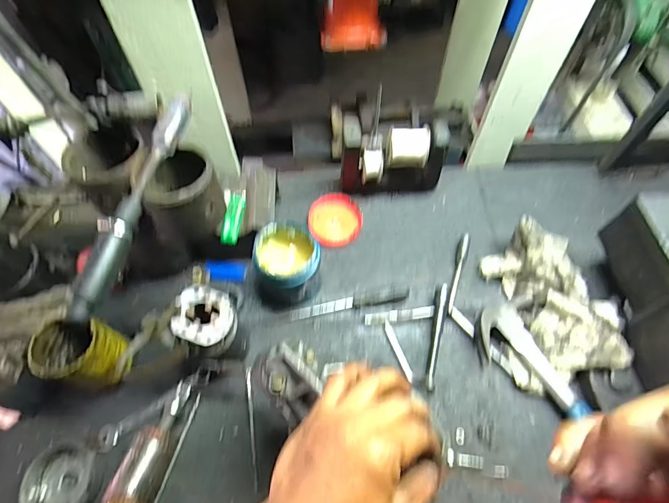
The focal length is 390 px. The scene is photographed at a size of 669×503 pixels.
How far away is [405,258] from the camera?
2.114 feet

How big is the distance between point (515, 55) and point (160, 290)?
0.74 metres

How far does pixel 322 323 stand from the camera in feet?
1.93

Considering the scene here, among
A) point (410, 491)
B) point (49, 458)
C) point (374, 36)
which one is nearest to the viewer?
point (410, 491)

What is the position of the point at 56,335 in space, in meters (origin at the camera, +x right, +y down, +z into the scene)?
(-0.355, 0.107, 0.502)

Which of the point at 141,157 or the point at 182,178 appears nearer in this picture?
the point at 141,157

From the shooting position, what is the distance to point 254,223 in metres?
0.57

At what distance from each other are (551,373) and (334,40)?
0.68 m

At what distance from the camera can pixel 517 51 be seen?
0.71 meters

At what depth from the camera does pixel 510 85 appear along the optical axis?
76.7 centimetres

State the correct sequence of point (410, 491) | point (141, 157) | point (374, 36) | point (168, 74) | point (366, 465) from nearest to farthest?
point (366, 465) → point (410, 491) → point (141, 157) → point (168, 74) → point (374, 36)

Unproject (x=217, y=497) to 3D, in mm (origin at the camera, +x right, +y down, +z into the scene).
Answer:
(-145, 304, 486)

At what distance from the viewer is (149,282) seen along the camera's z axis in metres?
0.63

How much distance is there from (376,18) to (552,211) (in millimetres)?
486

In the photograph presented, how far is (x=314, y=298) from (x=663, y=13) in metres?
0.93

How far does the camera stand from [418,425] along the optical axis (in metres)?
0.28

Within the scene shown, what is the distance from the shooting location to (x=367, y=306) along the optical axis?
59.4 centimetres

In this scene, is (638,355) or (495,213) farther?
(495,213)

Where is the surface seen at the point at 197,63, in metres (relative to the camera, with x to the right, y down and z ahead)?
(-0.235, -0.322, 0.675)

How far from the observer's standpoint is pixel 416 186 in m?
0.70

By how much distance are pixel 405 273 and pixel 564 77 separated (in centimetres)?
79.3

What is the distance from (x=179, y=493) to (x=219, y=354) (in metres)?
0.18

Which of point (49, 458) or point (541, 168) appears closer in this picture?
point (49, 458)
